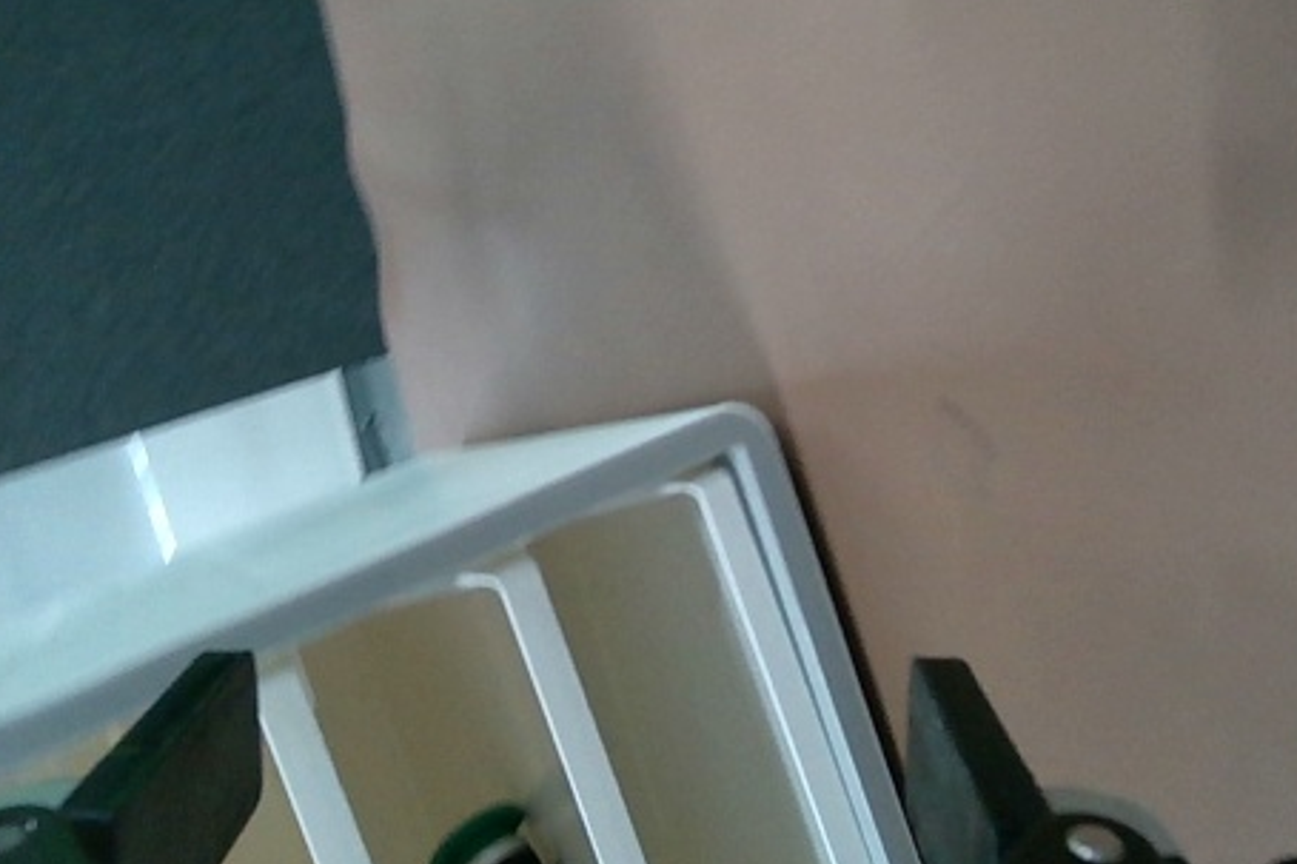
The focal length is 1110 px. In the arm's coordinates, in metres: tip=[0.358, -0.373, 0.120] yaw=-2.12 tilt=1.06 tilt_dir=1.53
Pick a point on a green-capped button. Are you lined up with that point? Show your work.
Green-capped button: pixel (471, 845)
Where the gripper would land if lowered vertically: (1126, 429)
Error right in the image ≈ -0.139 m
Error up in the image ≈ -0.223 m
Image right, in the arm's axes = (cos(yaw), sin(yaw)) = (cos(-2.12), sin(-2.12)) = (-0.522, -0.853)
Image up, in the arm's axes = (-sin(yaw), cos(yaw)) = (0.853, -0.522)
Move = error right * image right + error up * image up = -0.139 * (-0.522, -0.853) + (-0.223) * (0.853, -0.522) = (-0.118, 0.235) m
Goal = tip + move = (0.358, -0.373) + (-0.118, 0.235) = (0.240, -0.138) m
Distance to move = sqrt((-0.118)^2 + 0.235^2) = 0.263 m
Lined up (within 0.02 m)? 0.263 >= 0.02, so no
